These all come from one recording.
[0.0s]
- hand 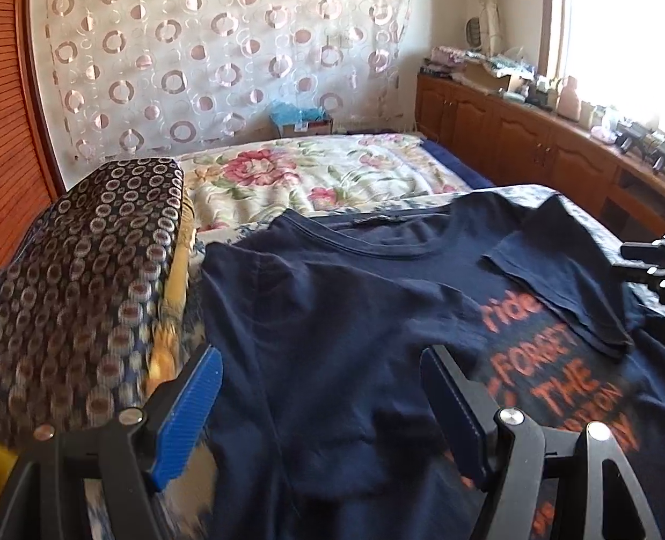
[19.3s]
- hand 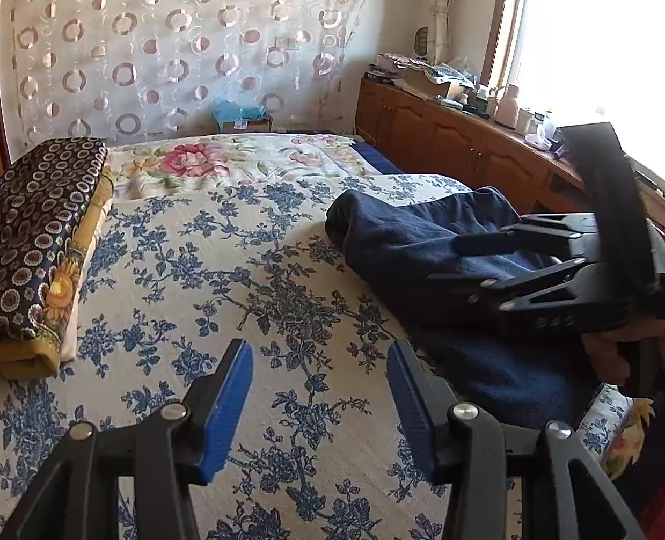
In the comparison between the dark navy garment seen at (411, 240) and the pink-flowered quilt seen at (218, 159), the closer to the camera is the dark navy garment.
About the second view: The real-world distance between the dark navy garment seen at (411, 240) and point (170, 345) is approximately 21.1 centimetres.
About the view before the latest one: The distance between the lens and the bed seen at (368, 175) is 107.8 centimetres.
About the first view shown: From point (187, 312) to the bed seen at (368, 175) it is 93.0 centimetres.
